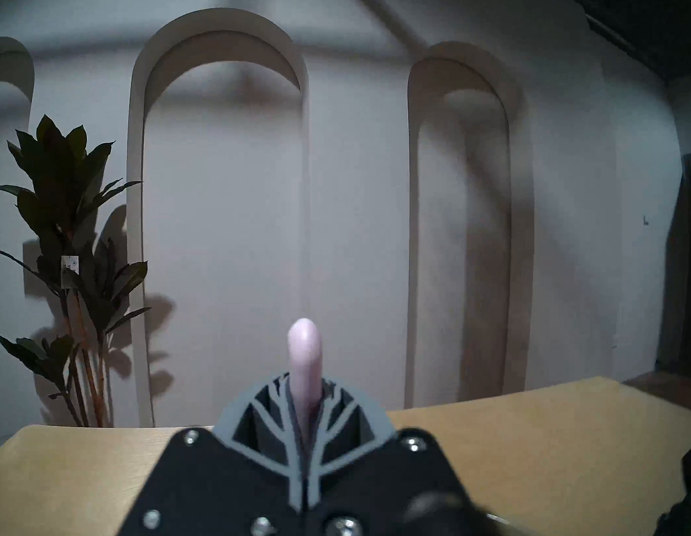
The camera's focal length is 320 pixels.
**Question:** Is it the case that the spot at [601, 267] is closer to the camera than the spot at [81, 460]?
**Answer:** no

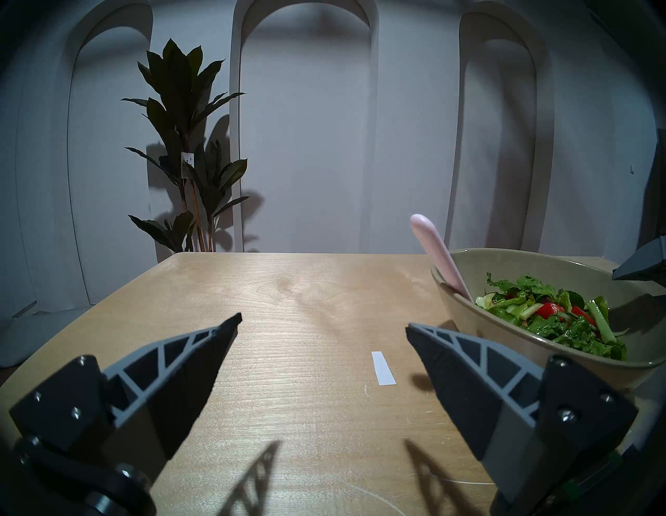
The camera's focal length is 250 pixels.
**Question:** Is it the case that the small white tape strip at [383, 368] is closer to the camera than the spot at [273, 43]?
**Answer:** yes

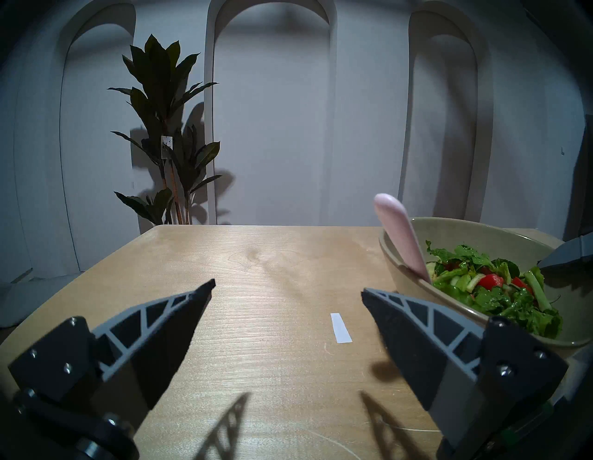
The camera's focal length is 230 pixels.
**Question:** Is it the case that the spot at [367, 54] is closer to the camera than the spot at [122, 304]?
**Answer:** no

